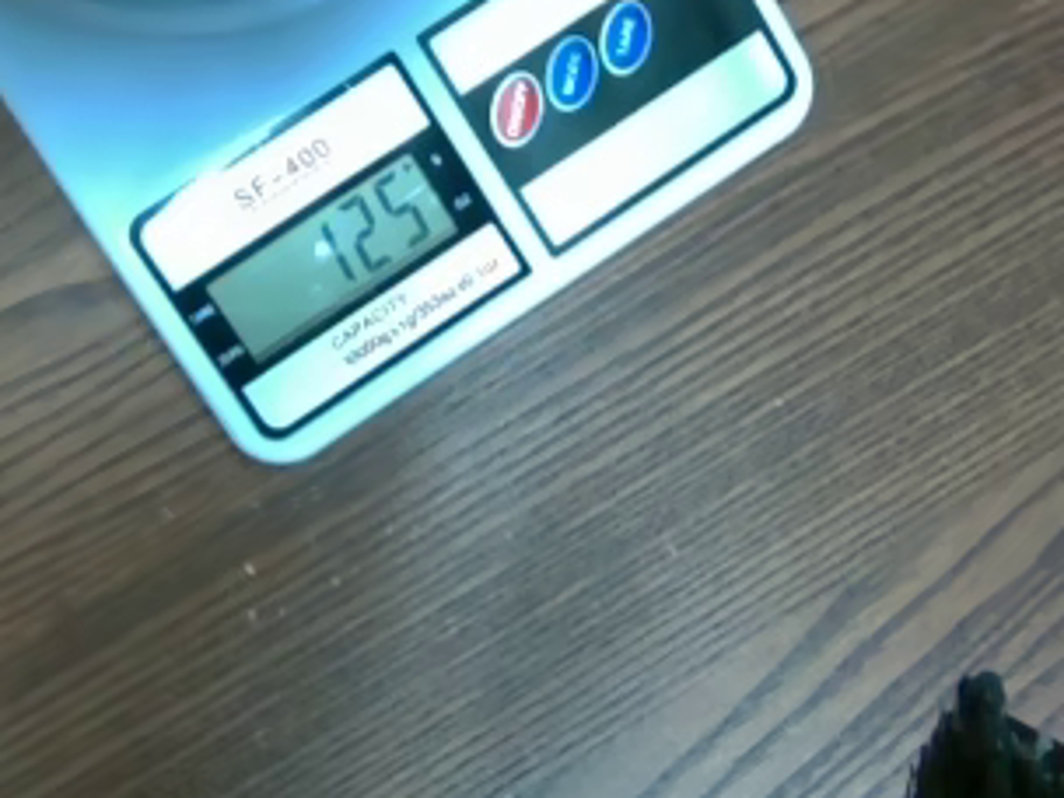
> Is the width of the display at x=358, y=243 shorter than 3 centimeters?
yep
> Does the display at x=358, y=243 have to shift right or left so it's in the horizontal middle of the photo?
right
> For the white scale at x=358, y=155 to end up horizontally centred in the image, which way sideways does it need to move?
right
